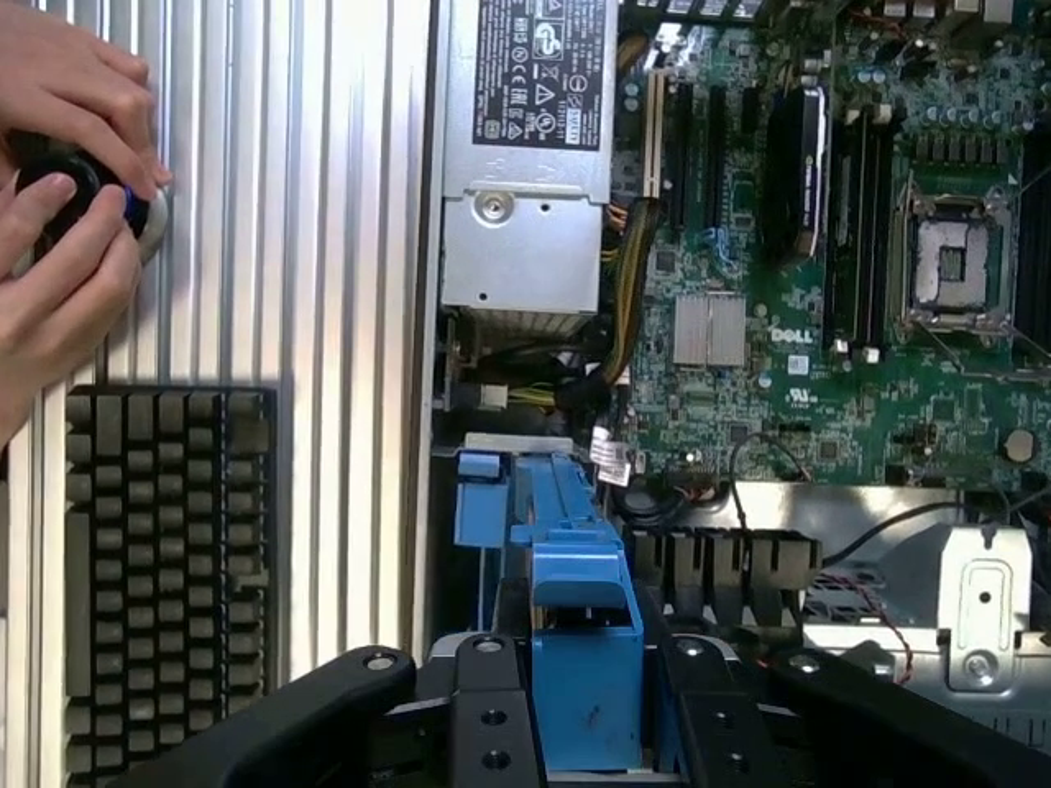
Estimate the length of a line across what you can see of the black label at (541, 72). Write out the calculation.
Actual size ≈ 4.9 cm
Opposite edges: (477, 70), (602, 75)
Apparent size = √((602 − 477)² + (75 − 70)²) = 125 px
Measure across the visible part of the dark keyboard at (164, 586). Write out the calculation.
Actual size ≈ 12.1 cm
Opposite edges: (67, 585), (270, 588)
Apparent size = √((270 − 67)² + (588 − 585)²) = 203 px
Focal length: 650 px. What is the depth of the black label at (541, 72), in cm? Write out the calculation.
Distance from the camera = focal length × actual size / apparent size = 650 × 4.9 / 125 = 25.5 cm
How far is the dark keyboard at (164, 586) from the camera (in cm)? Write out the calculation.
Distance from the camera = focal length × actual size / apparent size = 650 × 12.1 / 203 = 38.7 cm
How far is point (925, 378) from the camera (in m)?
0.41
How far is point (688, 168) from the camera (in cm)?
40.1
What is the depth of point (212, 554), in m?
0.39
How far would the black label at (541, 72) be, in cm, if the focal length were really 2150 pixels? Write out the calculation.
Distance from the camera = focal length × actual size / apparent size = 2150 × 4.9 / 125 = 84.3 cm
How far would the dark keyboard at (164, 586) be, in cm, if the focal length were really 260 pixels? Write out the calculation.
Distance from the camera = focal length × actual size / apparent size = 260 × 12.1 / 203 = 15.5 cm
